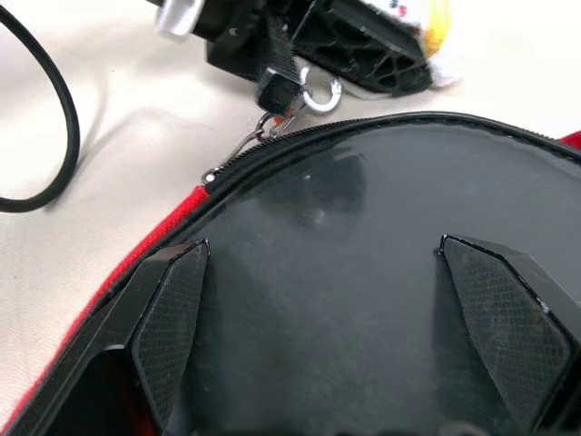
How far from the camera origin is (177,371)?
7.4 cm

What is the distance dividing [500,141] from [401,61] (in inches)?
1.96

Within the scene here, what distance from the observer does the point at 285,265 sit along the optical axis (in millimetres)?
106

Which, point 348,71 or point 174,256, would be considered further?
point 348,71

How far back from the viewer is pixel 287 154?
0.410 ft

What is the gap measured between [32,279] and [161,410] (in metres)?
0.09

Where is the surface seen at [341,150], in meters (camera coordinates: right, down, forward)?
(0.020, -0.024, 0.129)

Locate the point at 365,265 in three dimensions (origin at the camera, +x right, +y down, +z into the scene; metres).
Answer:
(0.023, 0.014, 0.106)

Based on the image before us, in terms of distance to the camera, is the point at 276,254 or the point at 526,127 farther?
the point at 526,127

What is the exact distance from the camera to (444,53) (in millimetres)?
157

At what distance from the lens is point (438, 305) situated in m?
0.10

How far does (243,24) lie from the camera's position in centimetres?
12.3

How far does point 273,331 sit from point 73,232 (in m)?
0.09

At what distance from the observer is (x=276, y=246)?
10.9cm

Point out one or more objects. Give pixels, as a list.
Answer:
- case (363, 219)

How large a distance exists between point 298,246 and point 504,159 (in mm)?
82

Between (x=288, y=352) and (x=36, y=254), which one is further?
(x=36, y=254)

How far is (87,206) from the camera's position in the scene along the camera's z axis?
14.3cm
